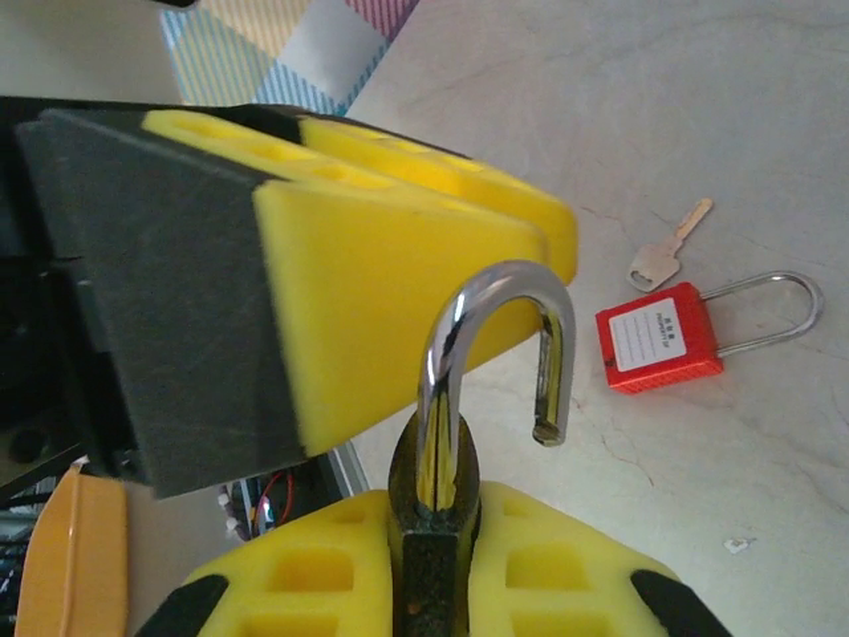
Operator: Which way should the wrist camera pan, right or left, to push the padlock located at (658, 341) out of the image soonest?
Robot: Left.
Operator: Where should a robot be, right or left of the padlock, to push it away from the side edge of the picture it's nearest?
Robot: Right.
